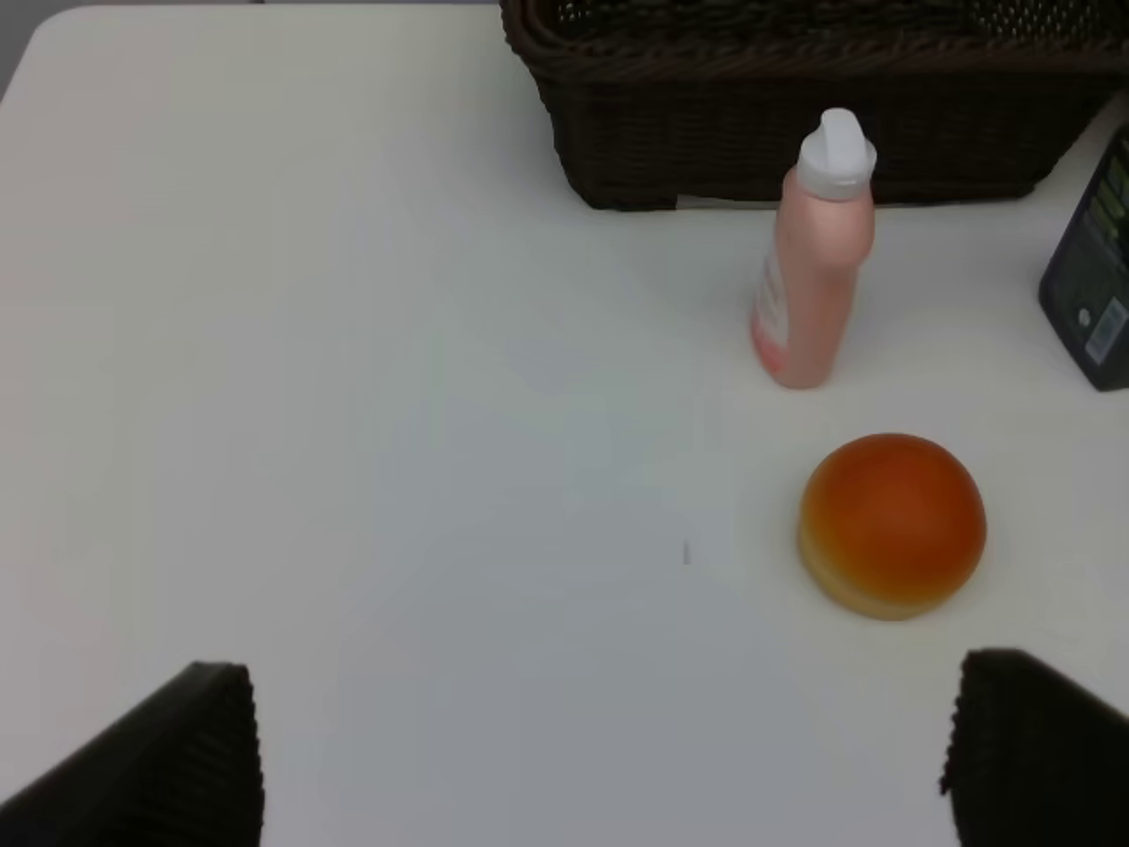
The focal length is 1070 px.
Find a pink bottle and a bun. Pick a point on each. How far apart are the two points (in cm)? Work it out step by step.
Pink bottle: at (824, 219), depth ~ 40.8 cm
Bun: at (891, 510), depth ~ 38.6 cm
Offset across the image ~ 11.0 cm
Depth offset = 40.8 - 38.6 = 2.2 cm
Total distance = sqrt(offset across the image**2 + depth offset**2) = sqrt(11.0**2 + 2.2**2) = 11.2 cm
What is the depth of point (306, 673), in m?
0.40
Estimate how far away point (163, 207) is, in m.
0.54
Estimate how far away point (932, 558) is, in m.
0.38
